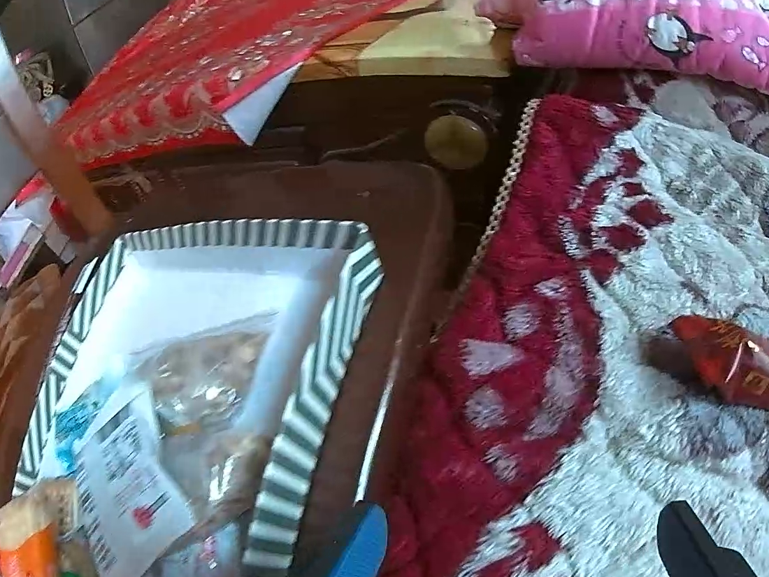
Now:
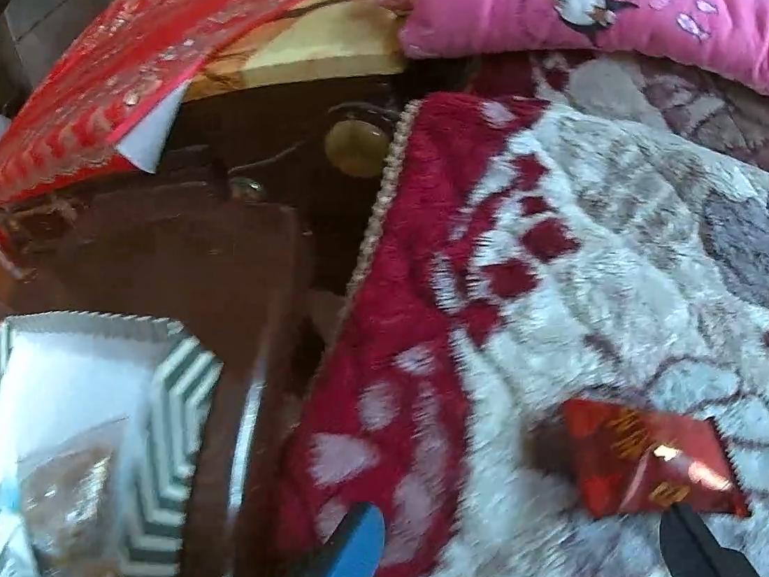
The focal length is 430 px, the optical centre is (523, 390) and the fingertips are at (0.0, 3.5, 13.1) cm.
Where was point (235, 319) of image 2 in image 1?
[392, 244]
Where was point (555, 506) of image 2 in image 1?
[671, 392]
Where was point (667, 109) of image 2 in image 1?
[732, 123]
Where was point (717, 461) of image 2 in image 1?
out of view
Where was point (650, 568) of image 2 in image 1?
[742, 445]
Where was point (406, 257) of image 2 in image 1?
[534, 217]
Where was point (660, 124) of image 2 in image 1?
[727, 135]
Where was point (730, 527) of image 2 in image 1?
out of view
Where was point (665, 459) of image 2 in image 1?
[754, 350]
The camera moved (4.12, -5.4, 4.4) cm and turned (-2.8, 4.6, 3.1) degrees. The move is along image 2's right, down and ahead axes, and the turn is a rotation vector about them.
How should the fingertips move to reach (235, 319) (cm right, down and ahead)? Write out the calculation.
In image 1: (392, 244)
Lens distortion: too large to triangulate
Depth ~ 16.8 cm
Right of the camera ~ -13.6 cm
Down from the camera ~ -3.4 cm
Offset = (right, down, depth) - fingertips = (-13.6, -3.4, 16.8) - (0.0, 3.5, 13.1) = (-13.6, -6.9, 3.7) cm
Between the fingers? no
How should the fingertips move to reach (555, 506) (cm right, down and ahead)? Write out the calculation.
In image 1: (671, 392)
Lens distortion: small
With the camera's turn undone = (671, 392) rotated by (2.8, -4.6, -3.1) degrees = (633, 364)
Shift in y = 364 - 506 = -142 px
Pixels from centre = 364 - 390 = -26 px
Depth = (focal length * move down - pixels from centre * move ahead) / shift = (430 * (-5.4) - (-26) * 4.4) / (-142) = (-2322 - (-114.4)) / (-142) = -2207.6 / (-142) = 15.5 cm
Right of the camera = (x - centre x) * depth / focal length = (555 - 523) * 15.5 / 430 = 1.2 cm
Down from the camera = (y - centre y) * depth / focal length = (506 - 390) * 15.5 / 430 = 4.2 cm
Offset = (right, down, depth) - fingertips = (1.2, 4.2, 15.5) - (0.0, 3.5, 13.1) = (1.2, 0.7, 2.4) cm
Between the fingers? no
